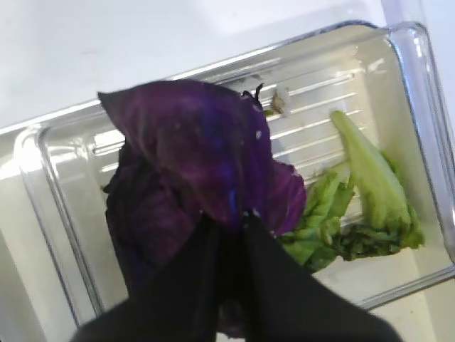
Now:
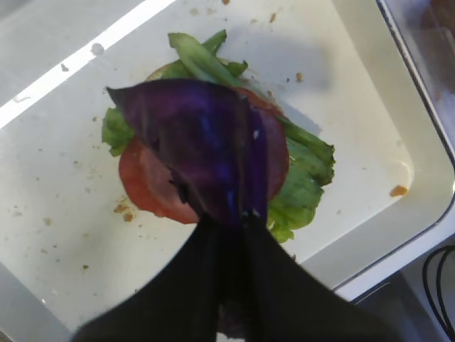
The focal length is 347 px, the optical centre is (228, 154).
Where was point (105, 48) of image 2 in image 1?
out of view
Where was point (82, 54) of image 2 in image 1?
out of view
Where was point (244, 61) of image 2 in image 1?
out of view
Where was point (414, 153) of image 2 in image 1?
out of view
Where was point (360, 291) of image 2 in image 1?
out of view
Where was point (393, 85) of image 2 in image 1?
out of view
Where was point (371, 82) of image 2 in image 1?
out of view
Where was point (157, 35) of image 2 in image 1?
out of view
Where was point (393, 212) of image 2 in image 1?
out of view
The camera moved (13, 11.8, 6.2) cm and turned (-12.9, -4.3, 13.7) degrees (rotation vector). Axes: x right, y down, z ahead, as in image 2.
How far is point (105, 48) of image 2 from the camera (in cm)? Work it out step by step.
Same point in image 1: out of view, so can't triangulate
Estimated depth ≈ 17.8 cm
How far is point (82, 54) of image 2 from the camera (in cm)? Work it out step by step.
Same point in image 1: out of view, so can't triangulate
Estimated depth ≈ 17.7 cm
